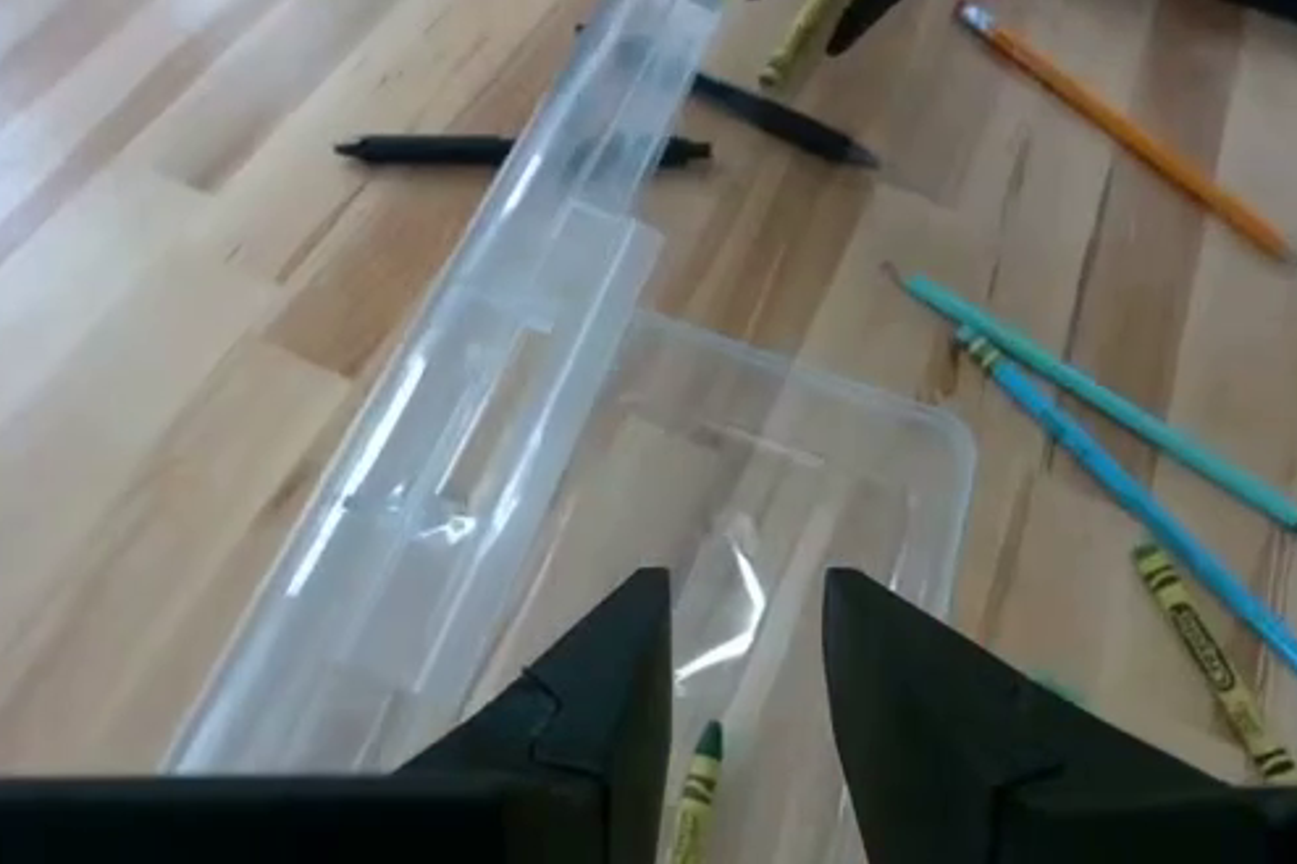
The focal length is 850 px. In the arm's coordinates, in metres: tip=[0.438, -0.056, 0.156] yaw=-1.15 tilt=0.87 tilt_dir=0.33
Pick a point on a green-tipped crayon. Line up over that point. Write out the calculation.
Green-tipped crayon: at (686, 807)
Where the gripper would land: (660, 797)
Offset right in the picture ≈ 0.007 m
Offset up in the picture ≈ -0.003 m
Picture right, in the arm's axes = (cos(yaw), sin(yaw)) = (cos(-1.15), sin(-1.15)) = (0.408, -0.913)
Picture up, in the arm's axes = (-sin(yaw), cos(yaw)) = (0.913, 0.408)
Move = offset right * picture right + offset up * picture up = 0.007 * (0.408, -0.913) + (-0.003) * (0.913, 0.408) = (0.000, -0.008) m
New position = tip + move = (0.438, -0.056) + (0.000, -0.008) = (0.438, -0.064) m
Distance to move = sqrt(0.000^2 + (-0.008)^2) = 0.008 m
Lined up to begin with (within 0.02 m)? 0.008 < 0.02, so yes
